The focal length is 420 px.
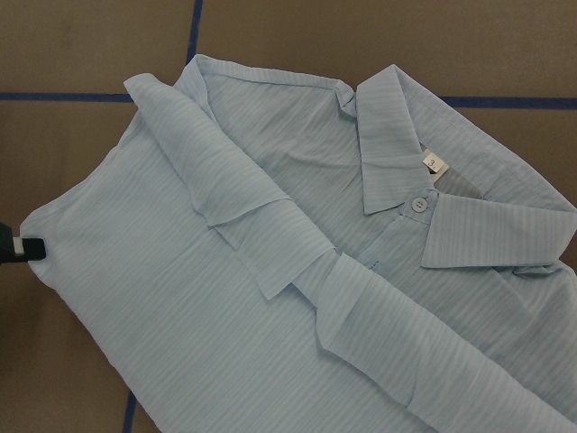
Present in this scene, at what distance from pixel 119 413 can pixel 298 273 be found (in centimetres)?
22.6

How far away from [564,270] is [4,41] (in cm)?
65.5

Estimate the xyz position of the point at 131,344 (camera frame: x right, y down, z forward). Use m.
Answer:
(-0.155, 0.126, 0.408)

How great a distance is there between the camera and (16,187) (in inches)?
18.87

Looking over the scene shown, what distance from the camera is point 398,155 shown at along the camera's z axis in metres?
0.369

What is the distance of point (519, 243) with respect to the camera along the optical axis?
0.328m

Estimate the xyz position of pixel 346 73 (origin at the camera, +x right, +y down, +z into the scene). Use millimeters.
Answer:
(54, -135, 396)

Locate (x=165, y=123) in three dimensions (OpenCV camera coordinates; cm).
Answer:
(-12.4, -9.2, 41.6)

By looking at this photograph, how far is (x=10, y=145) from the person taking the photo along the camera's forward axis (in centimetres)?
49.0

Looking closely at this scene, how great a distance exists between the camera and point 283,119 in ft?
1.331

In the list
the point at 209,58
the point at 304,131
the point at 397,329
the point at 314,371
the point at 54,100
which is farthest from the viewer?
the point at 54,100

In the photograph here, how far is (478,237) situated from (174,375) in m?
0.300

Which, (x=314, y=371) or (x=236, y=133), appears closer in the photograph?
(x=314, y=371)

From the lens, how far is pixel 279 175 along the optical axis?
40.0 cm

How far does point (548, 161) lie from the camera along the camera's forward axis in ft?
1.118

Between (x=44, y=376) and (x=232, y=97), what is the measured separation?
348mm

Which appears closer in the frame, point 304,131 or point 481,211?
point 481,211

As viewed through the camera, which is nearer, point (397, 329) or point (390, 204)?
point (397, 329)

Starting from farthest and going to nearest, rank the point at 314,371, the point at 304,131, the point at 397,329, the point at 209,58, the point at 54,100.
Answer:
1. the point at 54,100
2. the point at 209,58
3. the point at 304,131
4. the point at 314,371
5. the point at 397,329

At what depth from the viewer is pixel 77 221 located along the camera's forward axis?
444 millimetres

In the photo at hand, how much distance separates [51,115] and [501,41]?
475 mm

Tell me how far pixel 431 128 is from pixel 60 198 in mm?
388

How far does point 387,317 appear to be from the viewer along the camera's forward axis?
32.7cm
